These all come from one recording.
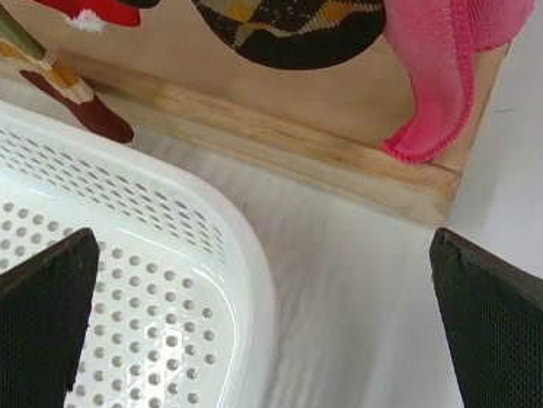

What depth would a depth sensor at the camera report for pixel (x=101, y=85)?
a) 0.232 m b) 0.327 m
b) 0.327 m
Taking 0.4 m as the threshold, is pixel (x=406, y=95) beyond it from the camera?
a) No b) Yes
a) No
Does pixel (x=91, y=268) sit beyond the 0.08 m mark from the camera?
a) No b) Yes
b) Yes
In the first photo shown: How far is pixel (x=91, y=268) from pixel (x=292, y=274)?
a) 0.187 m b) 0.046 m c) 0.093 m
a) 0.187 m
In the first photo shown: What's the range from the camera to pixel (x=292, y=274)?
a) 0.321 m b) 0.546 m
a) 0.321 m
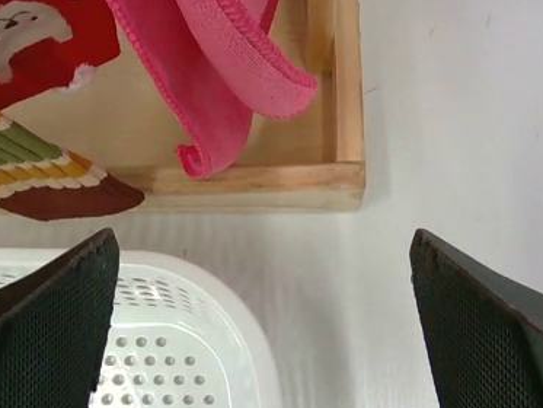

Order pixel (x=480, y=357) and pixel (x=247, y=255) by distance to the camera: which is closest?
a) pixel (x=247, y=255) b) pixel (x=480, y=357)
b) pixel (x=480, y=357)
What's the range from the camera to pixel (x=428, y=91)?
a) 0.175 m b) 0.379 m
b) 0.379 m
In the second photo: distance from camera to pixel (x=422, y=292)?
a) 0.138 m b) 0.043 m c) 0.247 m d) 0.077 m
a) 0.138 m
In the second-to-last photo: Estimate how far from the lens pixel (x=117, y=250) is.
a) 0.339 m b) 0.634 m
a) 0.339 m
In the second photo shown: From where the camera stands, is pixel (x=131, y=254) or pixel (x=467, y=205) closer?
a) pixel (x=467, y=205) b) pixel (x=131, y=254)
b) pixel (x=131, y=254)
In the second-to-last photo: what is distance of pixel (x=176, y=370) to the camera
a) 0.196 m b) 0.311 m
b) 0.311 m
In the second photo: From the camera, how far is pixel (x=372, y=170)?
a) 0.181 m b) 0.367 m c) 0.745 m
b) 0.367 m
